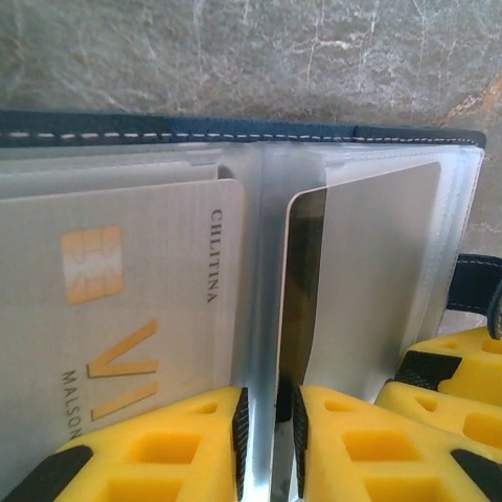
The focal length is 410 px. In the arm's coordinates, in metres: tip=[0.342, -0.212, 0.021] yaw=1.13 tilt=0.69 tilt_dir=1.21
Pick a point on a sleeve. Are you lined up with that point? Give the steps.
Sleeve: at (374, 272)
Spot straight below the gripper: (270, 404)
Gap right in the picture ≈ 0.032 m
Gap up in the picture ≈ 0.024 m
Picture right, in the arm's axes = (cos(yaw), sin(yaw)) = (cos(1.13), sin(1.13)) = (0.427, 0.904)
Picture up, in the arm's axes = (-sin(yaw), cos(yaw)) = (-0.904, 0.427)
Move = gap right × picture right + gap up × picture up = 0.032 × (0.427, 0.904) + 0.024 × (-0.904, 0.427) = (-0.008, 0.039) m
Goal = tip + move = (0.342, -0.212) + (-0.008, 0.039) = (0.334, -0.173) m
Length of the move = √((-0.008)² + 0.039²) = 0.040 m
Lined up (within 0.02 m)? 0.040 ≥ 0.02, so no
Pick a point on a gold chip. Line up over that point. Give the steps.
Gold chip: at (93, 267)
Spot straight below the gripper: (270, 404)
Gap right in the picture ≈ -0.031 m
Gap up in the picture ≈ 0.044 m
Picture right, in the arm's axes = (cos(yaw), sin(yaw)) = (cos(1.13), sin(1.13)) = (0.427, 0.904)
Picture up, in the arm's axes = (-sin(yaw), cos(yaw)) = (-0.904, 0.427)
Move = gap right × picture right + gap up × picture up = -0.031 × (0.427, 0.904) + 0.044 × (-0.904, 0.427) = (-0.053, -0.009) m
Goal = tip + move = (0.342, -0.212) + (-0.053, -0.009) = (0.289, -0.221) m
Length of the move = √((-0.053)² + (-0.009)²) = 0.054 m
Lined up to begin with (within 0.02 m)? 0.054 ≥ 0.02, so no
